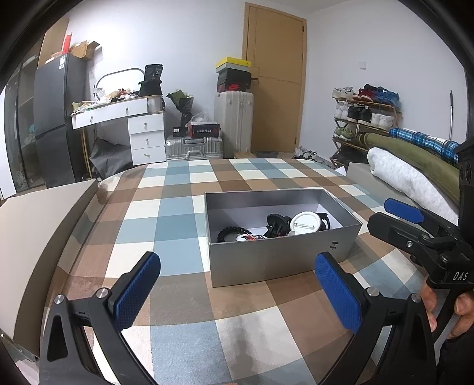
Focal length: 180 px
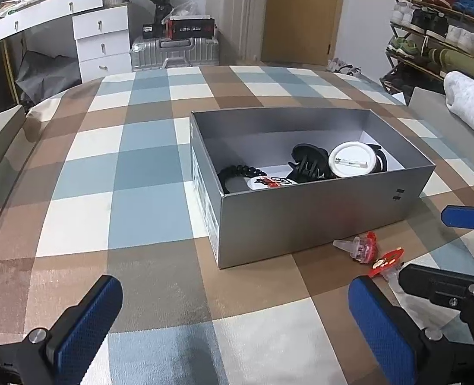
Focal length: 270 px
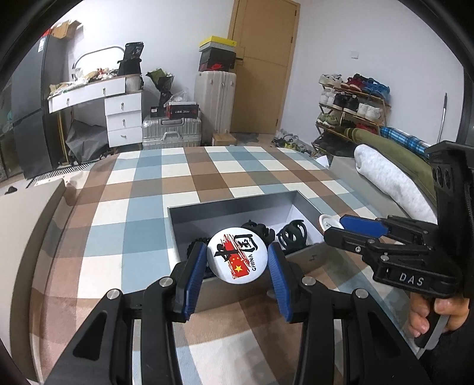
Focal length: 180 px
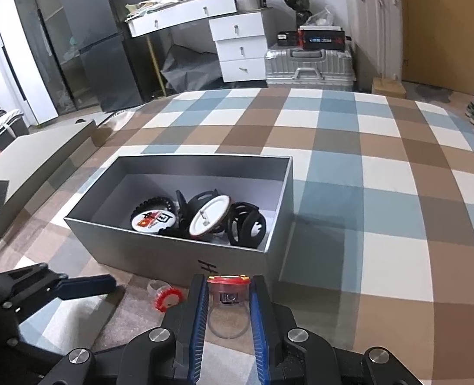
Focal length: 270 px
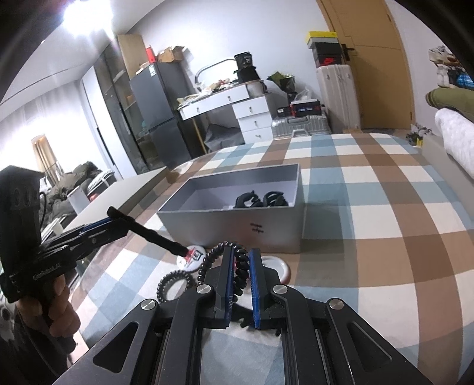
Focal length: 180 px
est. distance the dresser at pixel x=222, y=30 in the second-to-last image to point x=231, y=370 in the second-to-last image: 1738 mm.
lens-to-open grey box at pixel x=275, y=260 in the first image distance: 174 mm.
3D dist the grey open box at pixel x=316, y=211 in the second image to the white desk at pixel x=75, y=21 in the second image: 1667 mm.
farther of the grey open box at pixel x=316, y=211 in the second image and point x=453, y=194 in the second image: Point x=453, y=194 in the second image.
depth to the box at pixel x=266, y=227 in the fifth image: 181 mm.
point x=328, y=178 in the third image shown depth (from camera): 471 mm.
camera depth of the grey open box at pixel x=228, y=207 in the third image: 221 mm.
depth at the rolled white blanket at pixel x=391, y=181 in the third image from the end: 304 mm.
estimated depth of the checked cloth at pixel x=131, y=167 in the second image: 240 mm.
